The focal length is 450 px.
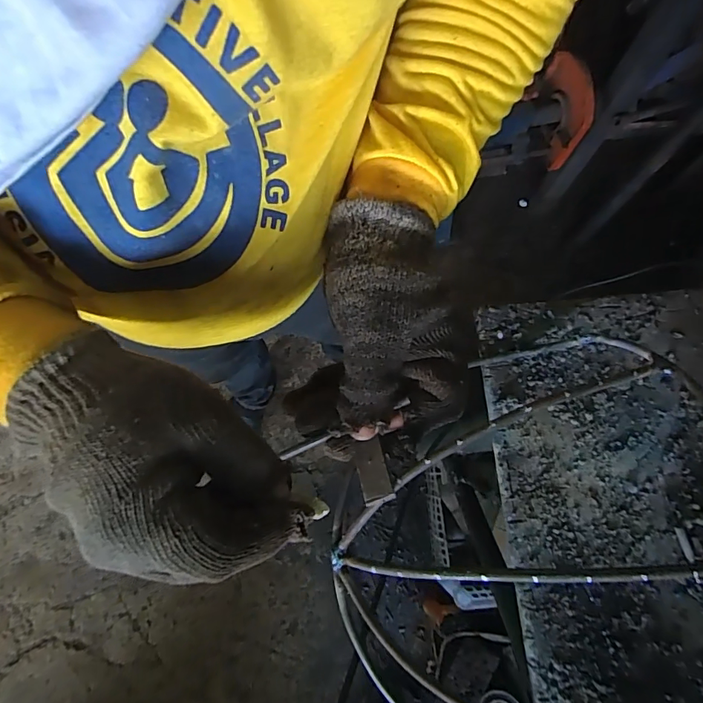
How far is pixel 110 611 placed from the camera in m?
1.053

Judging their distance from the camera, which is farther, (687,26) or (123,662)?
(123,662)

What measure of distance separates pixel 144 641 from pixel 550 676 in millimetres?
1091

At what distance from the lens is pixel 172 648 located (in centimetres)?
105.1

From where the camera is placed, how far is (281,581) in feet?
3.534

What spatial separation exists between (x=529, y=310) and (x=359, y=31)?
0.202 meters

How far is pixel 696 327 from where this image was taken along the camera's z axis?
321mm

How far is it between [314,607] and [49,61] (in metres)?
1.143

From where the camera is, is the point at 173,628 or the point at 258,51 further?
the point at 173,628

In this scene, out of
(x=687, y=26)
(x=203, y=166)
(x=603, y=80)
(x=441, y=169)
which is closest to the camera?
(x=203, y=166)

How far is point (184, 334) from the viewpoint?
0.313m

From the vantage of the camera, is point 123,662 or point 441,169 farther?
point 123,662

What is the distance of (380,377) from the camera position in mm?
235

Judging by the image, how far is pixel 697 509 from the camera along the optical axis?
289 millimetres

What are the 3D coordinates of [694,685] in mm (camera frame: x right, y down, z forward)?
(204, 198, 269)

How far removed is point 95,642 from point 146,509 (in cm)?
117.0

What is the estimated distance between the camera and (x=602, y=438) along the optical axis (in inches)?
11.82

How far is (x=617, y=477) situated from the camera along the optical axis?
0.295 meters

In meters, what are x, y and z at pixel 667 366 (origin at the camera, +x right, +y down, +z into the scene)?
(0.166, 0.008, 0.239)

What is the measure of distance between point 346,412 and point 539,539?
154mm

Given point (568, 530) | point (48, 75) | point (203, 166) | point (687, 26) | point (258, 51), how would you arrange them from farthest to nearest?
1. point (687, 26)
2. point (568, 530)
3. point (203, 166)
4. point (258, 51)
5. point (48, 75)

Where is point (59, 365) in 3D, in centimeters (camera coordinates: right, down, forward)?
(-12.9, 0.6, 20.1)

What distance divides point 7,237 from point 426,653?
1.121 m
